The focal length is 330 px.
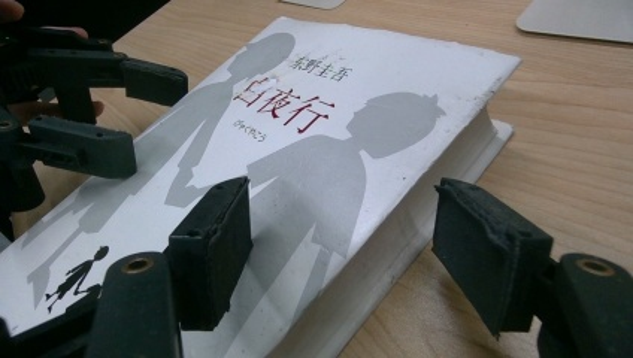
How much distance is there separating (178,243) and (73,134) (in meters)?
0.111

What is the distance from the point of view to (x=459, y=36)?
19.3 cm

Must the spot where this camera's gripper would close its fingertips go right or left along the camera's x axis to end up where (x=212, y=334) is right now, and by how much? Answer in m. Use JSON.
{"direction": "left", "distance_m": 0.034}

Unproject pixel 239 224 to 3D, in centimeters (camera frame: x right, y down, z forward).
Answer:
(-1.9, 1.1, 8.0)

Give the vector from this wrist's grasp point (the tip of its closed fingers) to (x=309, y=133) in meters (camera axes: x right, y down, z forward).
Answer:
(-0.011, -0.024, 0.014)

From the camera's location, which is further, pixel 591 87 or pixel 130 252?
pixel 591 87

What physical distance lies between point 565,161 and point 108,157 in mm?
191

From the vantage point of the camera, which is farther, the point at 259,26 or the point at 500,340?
the point at 259,26

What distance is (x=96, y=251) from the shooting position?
118mm

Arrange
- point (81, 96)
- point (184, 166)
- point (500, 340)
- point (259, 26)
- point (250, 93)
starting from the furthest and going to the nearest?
1. point (259, 26)
2. point (81, 96)
3. point (250, 93)
4. point (184, 166)
5. point (500, 340)

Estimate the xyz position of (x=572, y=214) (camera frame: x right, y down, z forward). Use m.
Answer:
(0.093, 0.013, 0.117)

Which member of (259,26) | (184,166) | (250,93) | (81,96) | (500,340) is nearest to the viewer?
(500,340)

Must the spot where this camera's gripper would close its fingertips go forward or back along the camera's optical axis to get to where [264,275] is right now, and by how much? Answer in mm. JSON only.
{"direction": "back", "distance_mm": 26}

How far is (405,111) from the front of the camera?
0.380 feet

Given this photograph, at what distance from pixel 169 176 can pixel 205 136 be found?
0.025 meters

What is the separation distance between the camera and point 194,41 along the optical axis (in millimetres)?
340

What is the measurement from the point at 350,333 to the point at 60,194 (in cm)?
25.2

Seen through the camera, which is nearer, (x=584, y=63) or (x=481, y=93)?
(x=481, y=93)

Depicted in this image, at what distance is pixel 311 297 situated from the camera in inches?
3.12

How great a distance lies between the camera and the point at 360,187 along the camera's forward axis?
10.4 centimetres

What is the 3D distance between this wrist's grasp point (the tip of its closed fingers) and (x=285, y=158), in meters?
0.024

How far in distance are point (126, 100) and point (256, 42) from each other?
0.630 feet

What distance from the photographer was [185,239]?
6.0 centimetres

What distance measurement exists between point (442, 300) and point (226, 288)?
3.17 inches

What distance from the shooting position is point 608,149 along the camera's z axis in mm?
125

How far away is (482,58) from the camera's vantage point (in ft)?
0.386

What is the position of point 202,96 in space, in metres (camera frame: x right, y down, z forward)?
(-0.061, -0.045, 0.175)
